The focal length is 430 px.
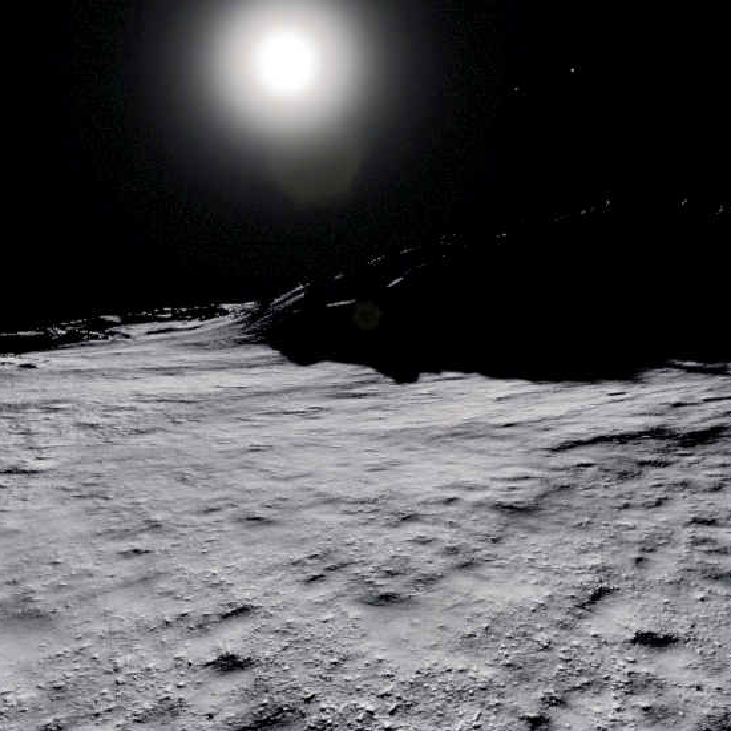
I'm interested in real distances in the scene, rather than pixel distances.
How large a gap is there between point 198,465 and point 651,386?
18.5 meters

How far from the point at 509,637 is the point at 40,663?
21.6 feet

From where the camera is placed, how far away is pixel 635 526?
27.5 ft

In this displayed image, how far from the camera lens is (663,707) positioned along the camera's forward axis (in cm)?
456

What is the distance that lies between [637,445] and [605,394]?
6.04m

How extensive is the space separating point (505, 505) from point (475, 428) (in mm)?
6149

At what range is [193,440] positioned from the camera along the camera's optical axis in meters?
16.8

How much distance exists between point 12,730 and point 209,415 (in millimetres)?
16548

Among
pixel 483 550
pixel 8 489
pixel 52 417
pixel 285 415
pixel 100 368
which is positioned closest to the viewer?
pixel 483 550

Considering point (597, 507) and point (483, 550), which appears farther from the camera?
point (597, 507)

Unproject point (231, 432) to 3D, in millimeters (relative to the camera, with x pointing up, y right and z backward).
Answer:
(-2855, -5442, -17739)

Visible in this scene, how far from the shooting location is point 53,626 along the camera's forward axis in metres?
6.74

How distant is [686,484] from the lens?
32.3 feet

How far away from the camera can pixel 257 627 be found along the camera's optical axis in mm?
6395

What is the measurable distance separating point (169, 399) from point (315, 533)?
19603mm

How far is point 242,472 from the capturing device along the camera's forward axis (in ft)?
42.9

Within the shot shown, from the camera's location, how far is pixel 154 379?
33.8m

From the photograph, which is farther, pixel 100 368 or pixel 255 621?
pixel 100 368

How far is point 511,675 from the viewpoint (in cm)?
518

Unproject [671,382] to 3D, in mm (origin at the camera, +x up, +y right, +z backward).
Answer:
(-805, 13466, -17877)

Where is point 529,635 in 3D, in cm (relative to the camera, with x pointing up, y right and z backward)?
(-391, 237, -581)

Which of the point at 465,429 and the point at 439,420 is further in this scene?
the point at 439,420

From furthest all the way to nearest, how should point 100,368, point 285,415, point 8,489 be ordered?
point 100,368 → point 285,415 → point 8,489
